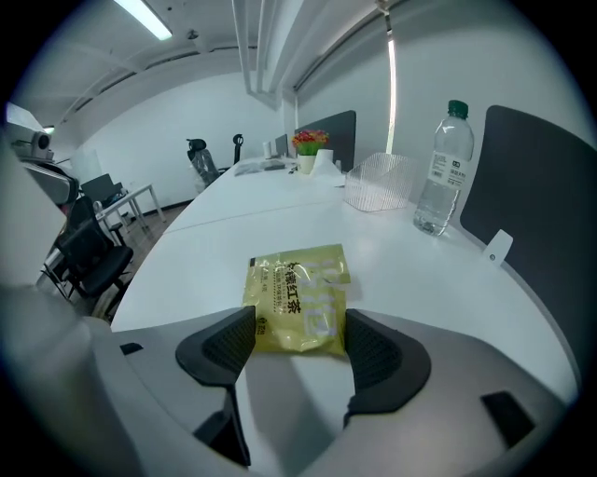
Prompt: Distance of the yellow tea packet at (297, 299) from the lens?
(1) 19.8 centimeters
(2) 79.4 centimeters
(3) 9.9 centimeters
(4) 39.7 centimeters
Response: 3

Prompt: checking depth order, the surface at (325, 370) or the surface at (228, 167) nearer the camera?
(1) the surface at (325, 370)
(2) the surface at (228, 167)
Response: 1

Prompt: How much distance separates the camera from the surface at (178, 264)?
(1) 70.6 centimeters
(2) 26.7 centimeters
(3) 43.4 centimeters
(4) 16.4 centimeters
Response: 4

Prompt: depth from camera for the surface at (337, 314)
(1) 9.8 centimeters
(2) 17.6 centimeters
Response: 1

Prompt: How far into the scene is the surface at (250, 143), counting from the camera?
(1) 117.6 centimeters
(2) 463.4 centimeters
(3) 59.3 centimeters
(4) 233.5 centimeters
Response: 4

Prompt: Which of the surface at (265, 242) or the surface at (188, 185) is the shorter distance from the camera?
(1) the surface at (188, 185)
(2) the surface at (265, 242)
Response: 2

